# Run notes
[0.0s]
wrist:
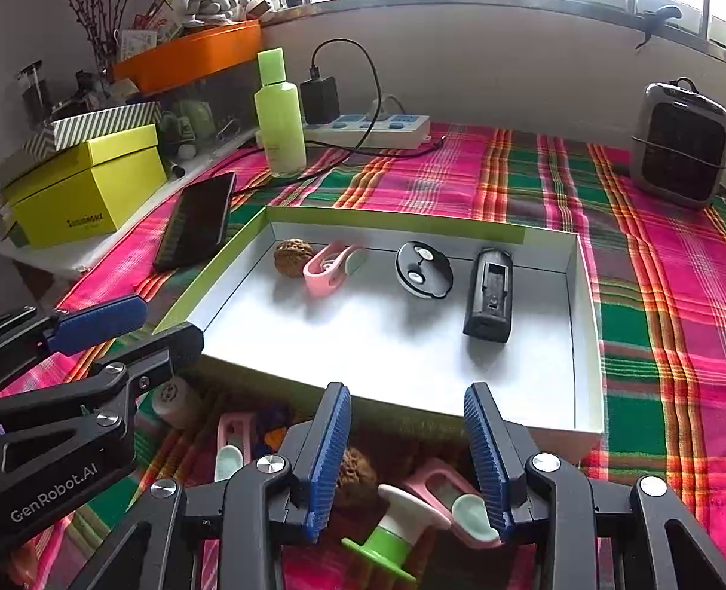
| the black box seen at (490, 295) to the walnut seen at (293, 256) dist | 137 millimetres |
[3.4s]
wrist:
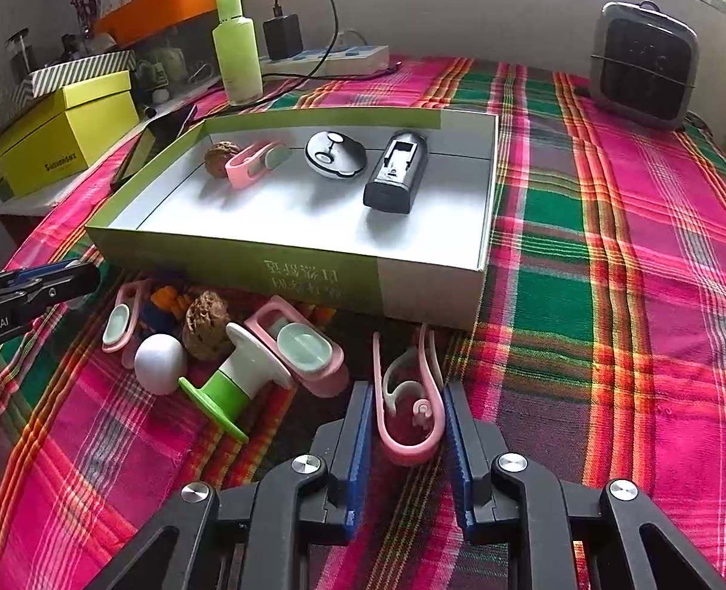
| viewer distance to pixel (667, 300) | 139 millimetres |
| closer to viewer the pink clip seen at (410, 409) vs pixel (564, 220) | the pink clip seen at (410, 409) |
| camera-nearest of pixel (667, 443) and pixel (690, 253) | pixel (667, 443) |
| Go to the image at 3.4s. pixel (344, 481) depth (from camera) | 74 millimetres |
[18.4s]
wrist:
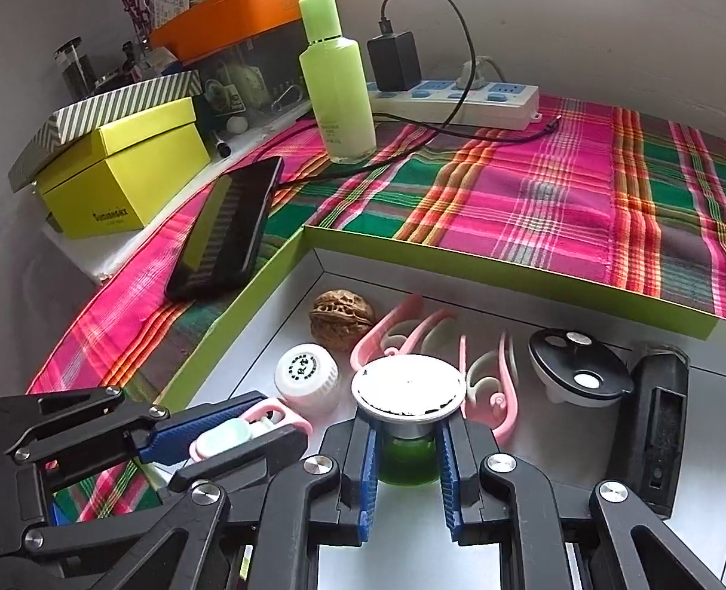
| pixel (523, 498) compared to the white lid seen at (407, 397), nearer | pixel (523, 498) |
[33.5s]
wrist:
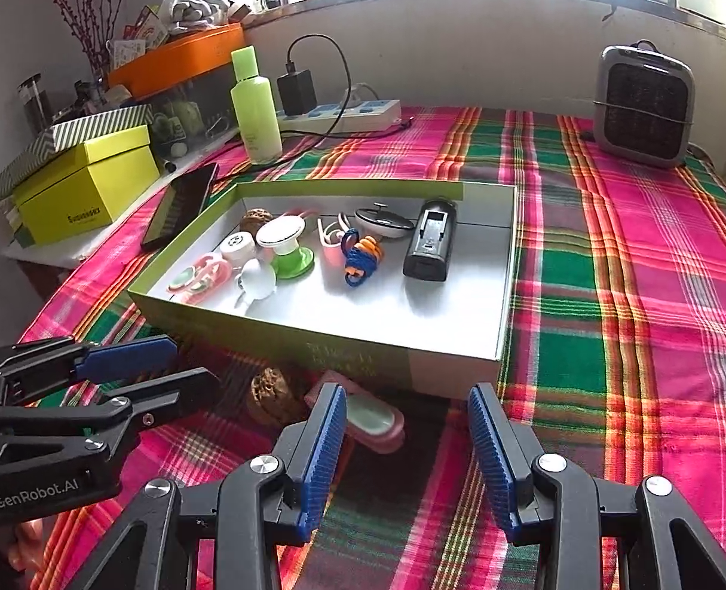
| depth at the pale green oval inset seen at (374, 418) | 143 millimetres |
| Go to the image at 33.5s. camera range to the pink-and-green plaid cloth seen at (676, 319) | 160 millimetres |
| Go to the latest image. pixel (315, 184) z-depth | 287 millimetres |
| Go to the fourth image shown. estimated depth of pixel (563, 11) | 381 millimetres |
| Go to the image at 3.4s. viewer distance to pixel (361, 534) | 103 millimetres |
